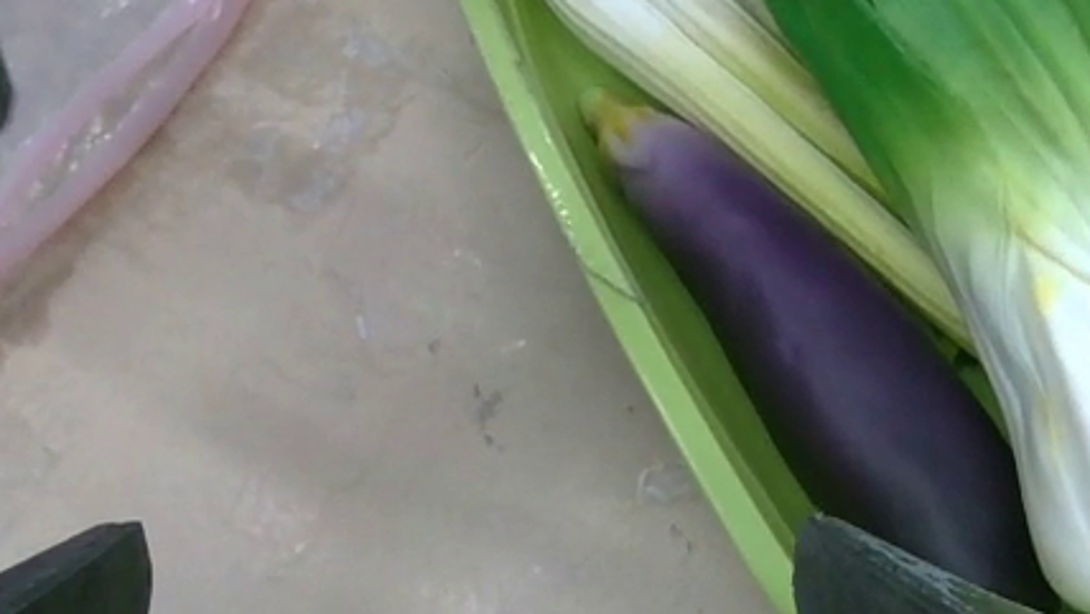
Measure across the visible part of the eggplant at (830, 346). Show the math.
Physical size ≈ 4.6 cm
Edge pixels: (754, 405), (894, 299)
Apparent size = √((894 - 754)² + (405 - 299)²) = 176 px
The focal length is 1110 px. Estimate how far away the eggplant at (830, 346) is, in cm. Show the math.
Distance from the camera = focal length · physical size / apparent size = 1110 · 4.6 / 176 = 29.0 cm
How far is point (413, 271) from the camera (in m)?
0.374
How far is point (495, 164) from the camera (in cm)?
38.3
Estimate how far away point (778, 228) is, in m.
0.309
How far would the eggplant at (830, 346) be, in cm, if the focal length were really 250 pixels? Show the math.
Distance from the camera = focal length · physical size / apparent size = 250 · 4.6 / 176 = 6.5 cm
